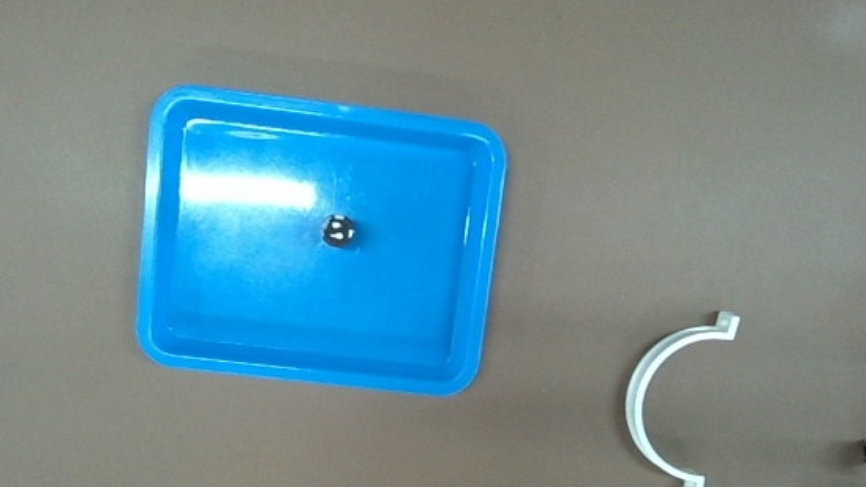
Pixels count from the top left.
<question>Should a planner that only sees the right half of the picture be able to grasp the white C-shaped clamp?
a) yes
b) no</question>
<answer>a</answer>
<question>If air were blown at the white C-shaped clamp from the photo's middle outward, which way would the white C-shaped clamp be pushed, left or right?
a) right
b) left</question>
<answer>a</answer>
